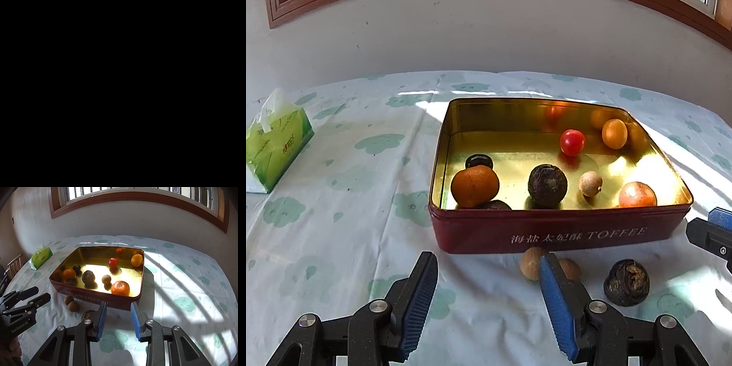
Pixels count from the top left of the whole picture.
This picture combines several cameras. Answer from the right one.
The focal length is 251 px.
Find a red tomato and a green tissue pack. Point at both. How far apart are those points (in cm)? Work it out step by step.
Red tomato: pixel (572, 142), depth ~ 27.9 cm
Green tissue pack: pixel (273, 149), depth ~ 23.5 cm
Offset across the image ~ 38.0 cm
Depth offset = 27.9 - 23.5 = 4.4 cm
Distance = sqrt(offset across the image**2 + depth offset**2) = sqrt(38.0**2 + 4.4**2) = 38.3 cm
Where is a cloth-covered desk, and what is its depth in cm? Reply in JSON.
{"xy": [322, 243], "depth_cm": 19.4}
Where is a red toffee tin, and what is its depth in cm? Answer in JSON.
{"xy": [560, 231], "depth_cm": 17.9}
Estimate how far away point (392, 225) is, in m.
0.212
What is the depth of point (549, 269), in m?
0.103
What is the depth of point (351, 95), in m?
0.426
